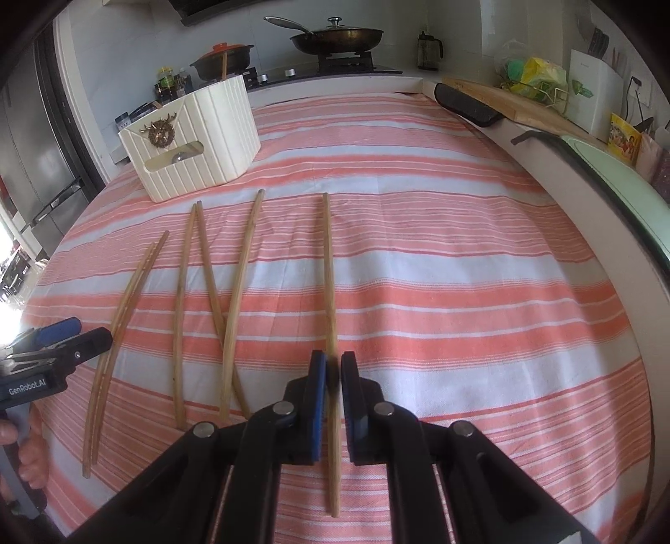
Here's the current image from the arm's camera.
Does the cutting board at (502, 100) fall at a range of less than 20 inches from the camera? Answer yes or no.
yes
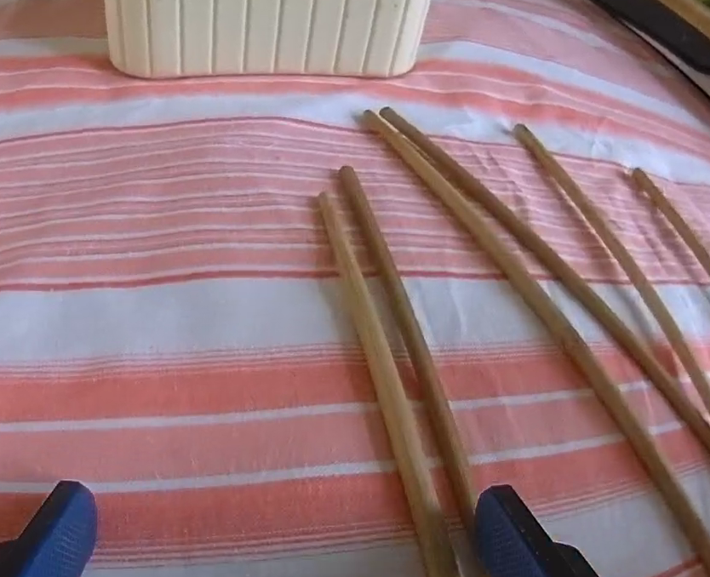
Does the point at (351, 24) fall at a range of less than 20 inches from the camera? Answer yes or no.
yes
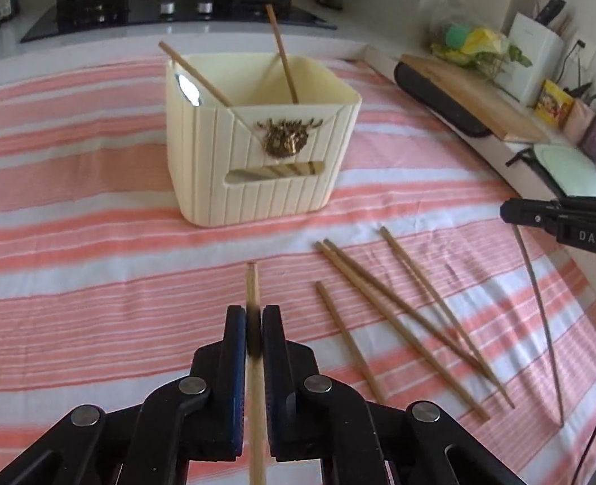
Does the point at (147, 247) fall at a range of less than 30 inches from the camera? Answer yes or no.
yes
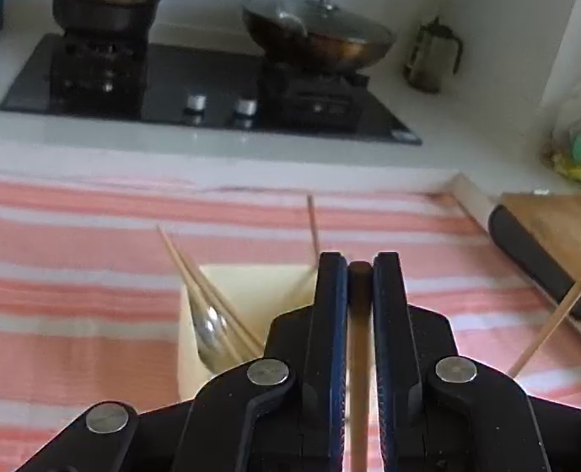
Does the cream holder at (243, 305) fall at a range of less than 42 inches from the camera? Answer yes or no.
yes
